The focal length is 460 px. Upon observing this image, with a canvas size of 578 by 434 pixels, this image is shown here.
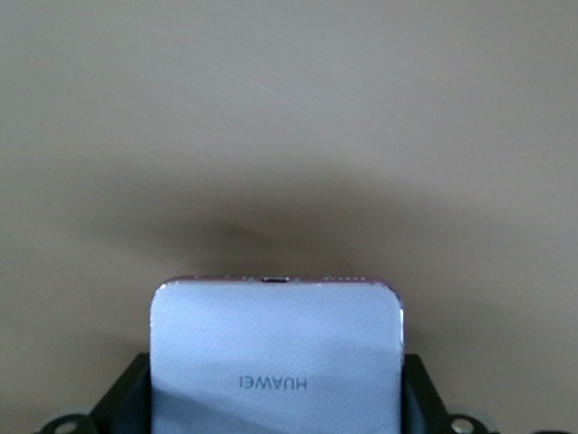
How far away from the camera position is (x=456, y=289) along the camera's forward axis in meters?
0.188

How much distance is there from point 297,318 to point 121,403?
0.171ft

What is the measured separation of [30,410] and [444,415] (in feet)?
0.573

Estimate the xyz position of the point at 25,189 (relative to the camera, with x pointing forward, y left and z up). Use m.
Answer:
(0.186, 0.105, 0.011)

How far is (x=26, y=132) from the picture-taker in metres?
0.183

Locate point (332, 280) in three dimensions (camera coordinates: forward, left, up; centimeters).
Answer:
(13.8, -1.3, -1.9)

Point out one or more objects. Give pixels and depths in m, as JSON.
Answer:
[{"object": "pale-lilac square phone", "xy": [276, 375], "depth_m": 0.133}]

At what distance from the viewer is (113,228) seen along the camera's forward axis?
0.617 feet

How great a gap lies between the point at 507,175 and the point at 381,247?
0.058 metres

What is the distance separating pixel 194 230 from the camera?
18.7cm

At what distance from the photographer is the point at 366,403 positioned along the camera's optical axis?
131 mm

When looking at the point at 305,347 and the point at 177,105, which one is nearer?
the point at 305,347

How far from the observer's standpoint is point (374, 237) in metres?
0.186

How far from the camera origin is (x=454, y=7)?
0.558 feet

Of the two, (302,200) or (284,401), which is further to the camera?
(302,200)

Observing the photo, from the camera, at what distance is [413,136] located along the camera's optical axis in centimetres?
17.9

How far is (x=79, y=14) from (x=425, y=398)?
0.179 m

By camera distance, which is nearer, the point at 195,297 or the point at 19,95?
the point at 195,297
